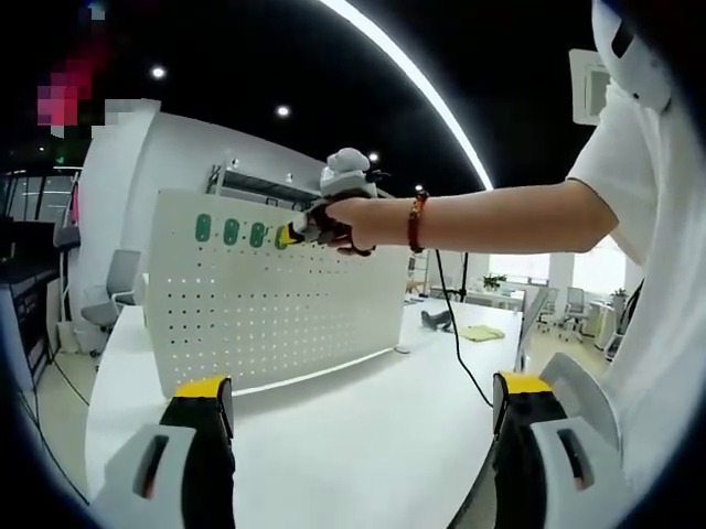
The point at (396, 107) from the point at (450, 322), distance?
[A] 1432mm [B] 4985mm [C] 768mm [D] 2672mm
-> D
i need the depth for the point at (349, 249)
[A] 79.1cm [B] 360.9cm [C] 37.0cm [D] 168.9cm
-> C
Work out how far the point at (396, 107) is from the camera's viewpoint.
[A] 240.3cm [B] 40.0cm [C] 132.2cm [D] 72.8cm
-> A
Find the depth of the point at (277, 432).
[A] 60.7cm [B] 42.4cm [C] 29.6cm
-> C
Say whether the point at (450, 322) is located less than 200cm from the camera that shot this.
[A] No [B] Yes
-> B
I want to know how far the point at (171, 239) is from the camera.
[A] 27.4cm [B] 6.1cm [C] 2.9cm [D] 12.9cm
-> A
